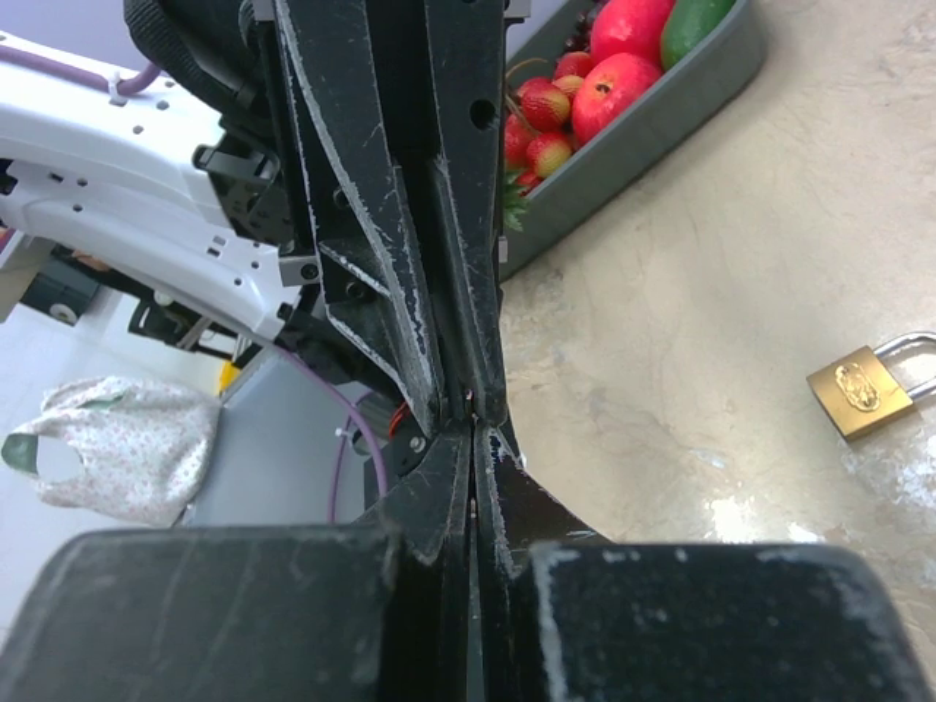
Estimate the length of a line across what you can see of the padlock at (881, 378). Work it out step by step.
True span ≈ 3.6 cm
Opposite edges: (866, 347), (901, 416)
Span in pixels = √((901 - 866)² + (416 - 347)²) = 77 px
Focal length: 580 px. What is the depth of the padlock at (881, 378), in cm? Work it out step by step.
Depth = focal length × true span / span in pixels = 580 × 3.6 / 77 = 27.1 cm
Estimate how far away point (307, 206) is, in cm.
18.9
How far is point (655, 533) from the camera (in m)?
0.315
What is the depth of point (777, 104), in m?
0.397
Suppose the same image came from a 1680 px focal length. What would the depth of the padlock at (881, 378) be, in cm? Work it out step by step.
Depth = focal length × true span / span in pixels = 1680 × 3.6 / 77 = 78.5 cm
